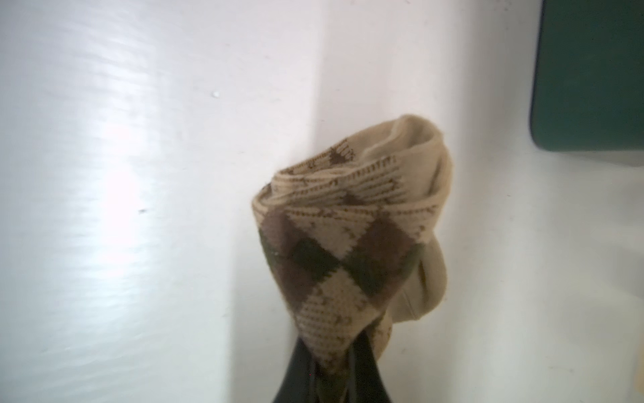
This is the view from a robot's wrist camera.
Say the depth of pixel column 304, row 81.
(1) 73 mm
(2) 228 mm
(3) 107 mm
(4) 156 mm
3

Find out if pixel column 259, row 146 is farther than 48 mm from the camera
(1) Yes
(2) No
1

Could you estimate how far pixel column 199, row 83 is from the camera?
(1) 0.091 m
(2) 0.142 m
1

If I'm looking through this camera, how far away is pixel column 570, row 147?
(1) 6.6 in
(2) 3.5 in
1

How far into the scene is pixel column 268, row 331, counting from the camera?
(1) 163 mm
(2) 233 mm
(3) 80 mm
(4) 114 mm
4

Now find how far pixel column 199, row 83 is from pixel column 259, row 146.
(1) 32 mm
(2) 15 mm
1

